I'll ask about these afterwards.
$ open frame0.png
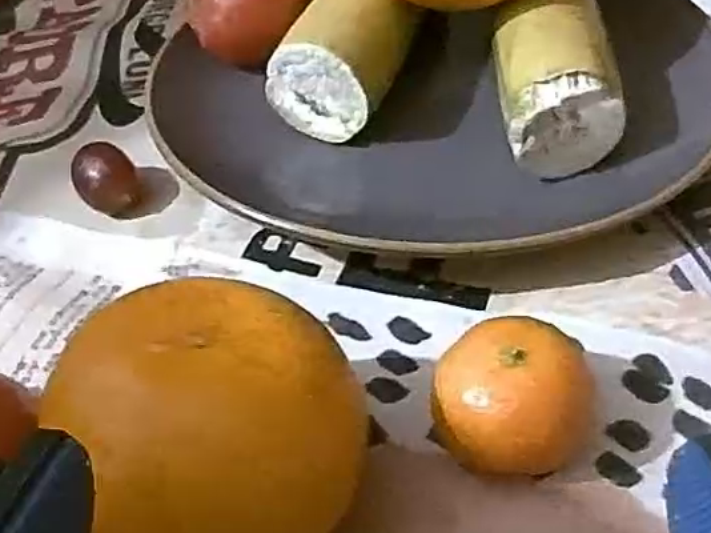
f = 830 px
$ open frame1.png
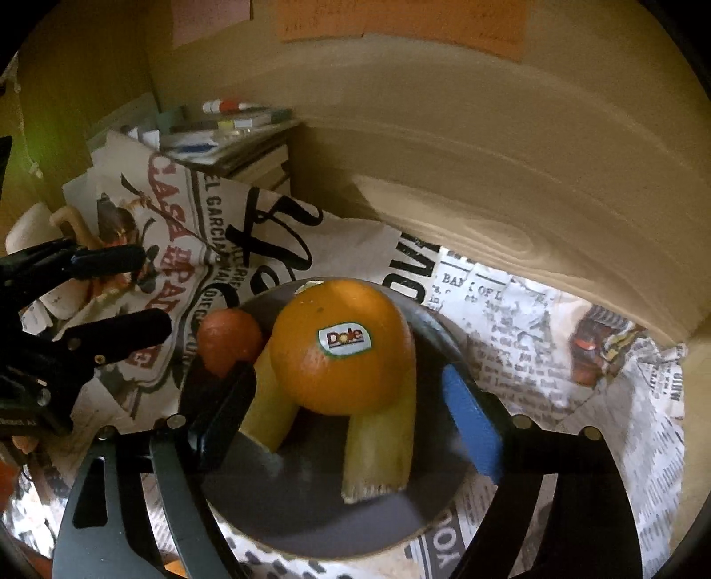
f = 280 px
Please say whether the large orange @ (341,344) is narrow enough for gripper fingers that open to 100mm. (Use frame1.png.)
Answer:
yes
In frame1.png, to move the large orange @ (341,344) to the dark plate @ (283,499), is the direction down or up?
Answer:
down
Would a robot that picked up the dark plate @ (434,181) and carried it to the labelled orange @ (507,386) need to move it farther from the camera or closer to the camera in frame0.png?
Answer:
closer
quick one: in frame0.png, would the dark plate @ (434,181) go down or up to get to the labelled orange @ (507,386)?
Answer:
down
